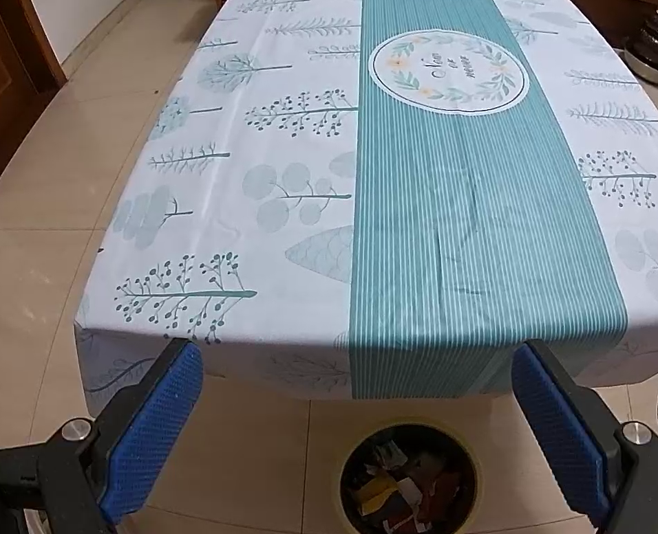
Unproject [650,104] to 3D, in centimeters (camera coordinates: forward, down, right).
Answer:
(40.6, -20.5, 42.2)

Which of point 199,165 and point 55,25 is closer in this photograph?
point 199,165

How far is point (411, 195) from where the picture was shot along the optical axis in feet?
1.172

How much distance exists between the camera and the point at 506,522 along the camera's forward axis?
706 mm

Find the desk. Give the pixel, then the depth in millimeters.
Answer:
(409, 192), 360 millimeters

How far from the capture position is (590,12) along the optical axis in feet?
4.760

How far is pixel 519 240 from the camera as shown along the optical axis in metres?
0.323

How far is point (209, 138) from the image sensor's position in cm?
42.1

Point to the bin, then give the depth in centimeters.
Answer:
[409, 487], 64.0 centimeters

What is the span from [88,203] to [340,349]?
1.328 metres

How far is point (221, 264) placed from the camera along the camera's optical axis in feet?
1.105

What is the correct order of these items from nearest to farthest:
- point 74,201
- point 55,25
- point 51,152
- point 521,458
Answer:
point 521,458 < point 74,201 < point 51,152 < point 55,25

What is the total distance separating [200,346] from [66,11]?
249.5 centimetres

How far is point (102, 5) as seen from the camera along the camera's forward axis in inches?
80.14

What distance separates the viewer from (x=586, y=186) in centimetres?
34.6

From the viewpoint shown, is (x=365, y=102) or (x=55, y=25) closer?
(x=365, y=102)

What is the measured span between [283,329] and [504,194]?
221 millimetres

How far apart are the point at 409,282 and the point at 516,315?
85 millimetres

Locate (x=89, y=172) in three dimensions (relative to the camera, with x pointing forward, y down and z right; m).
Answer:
(1.378, -0.335, -0.902)
